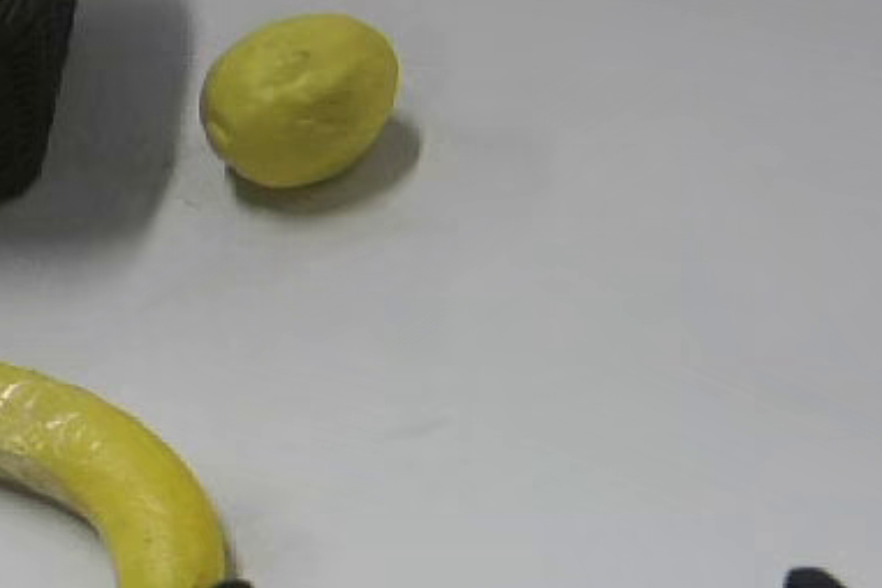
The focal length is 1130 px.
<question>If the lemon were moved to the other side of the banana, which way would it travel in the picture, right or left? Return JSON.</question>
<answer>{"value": "left"}</answer>
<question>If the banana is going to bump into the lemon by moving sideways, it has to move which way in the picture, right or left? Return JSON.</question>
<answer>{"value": "right"}</answer>
